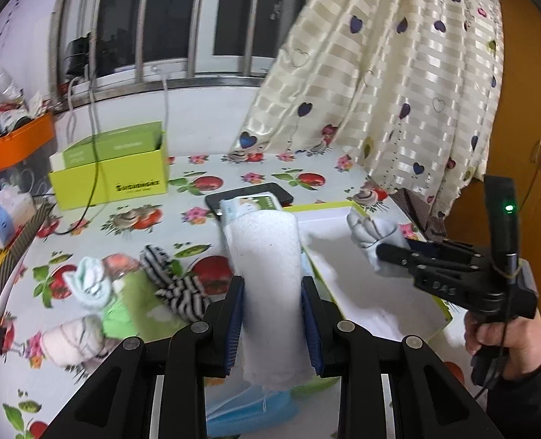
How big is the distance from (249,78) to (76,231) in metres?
0.525

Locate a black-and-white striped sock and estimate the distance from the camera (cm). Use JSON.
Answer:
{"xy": [176, 280], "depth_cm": 22.6}

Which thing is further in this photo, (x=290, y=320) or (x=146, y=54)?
(x=146, y=54)

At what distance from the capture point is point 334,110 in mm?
547

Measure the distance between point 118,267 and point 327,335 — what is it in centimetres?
26.9

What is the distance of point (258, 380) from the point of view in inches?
3.58

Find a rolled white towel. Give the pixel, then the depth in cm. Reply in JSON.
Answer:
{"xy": [267, 269], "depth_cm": 10.9}

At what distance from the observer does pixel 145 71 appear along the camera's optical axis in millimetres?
433

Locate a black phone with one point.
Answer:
[237,193]

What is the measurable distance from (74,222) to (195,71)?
19.05 inches

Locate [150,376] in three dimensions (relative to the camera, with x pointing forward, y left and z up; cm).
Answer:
(5.9, 4.2, -5.5)

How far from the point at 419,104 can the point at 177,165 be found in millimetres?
785

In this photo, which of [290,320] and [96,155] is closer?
[290,320]

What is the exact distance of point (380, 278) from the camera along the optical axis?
305mm

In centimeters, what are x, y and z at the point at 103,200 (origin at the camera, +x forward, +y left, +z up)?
(38.4, 34.7, 4.1)

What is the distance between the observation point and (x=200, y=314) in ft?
0.630

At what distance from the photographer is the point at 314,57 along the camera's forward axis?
1.468 feet

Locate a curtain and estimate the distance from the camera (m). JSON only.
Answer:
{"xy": [383, 79], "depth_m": 0.526}

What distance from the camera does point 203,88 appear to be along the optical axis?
48.7 cm

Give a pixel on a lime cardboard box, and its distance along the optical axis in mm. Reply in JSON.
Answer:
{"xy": [111, 169], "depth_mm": 356}

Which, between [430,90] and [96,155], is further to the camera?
[430,90]

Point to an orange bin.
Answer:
[18,143]

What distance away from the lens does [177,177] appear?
1.620ft
